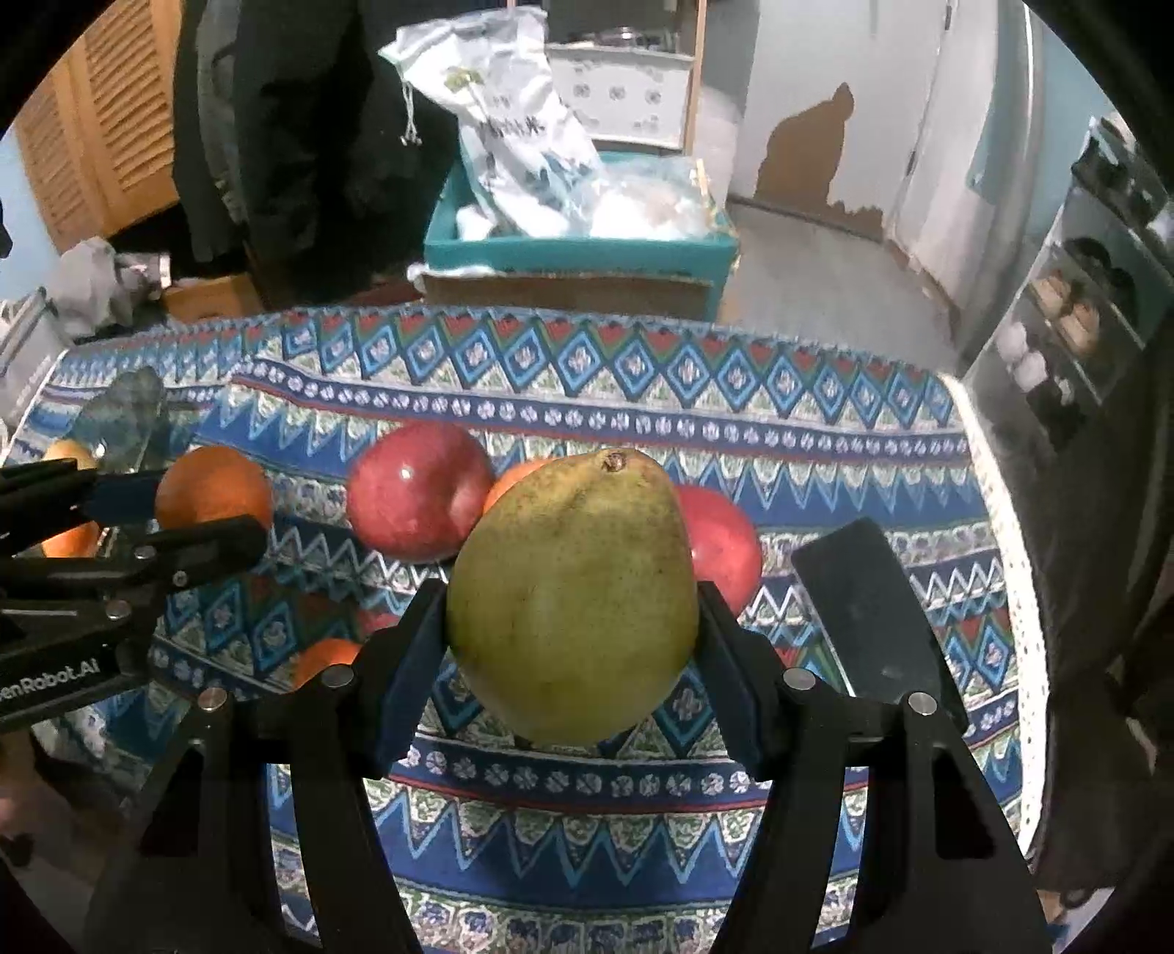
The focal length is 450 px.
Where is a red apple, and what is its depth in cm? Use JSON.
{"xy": [417, 488], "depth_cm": 18.8}
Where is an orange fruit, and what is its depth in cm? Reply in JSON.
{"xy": [205, 485], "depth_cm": 11.1}
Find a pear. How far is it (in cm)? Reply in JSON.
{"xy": [572, 591], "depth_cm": 8.3}
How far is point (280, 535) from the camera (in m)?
0.224
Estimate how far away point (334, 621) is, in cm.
20.8
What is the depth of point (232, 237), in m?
0.492
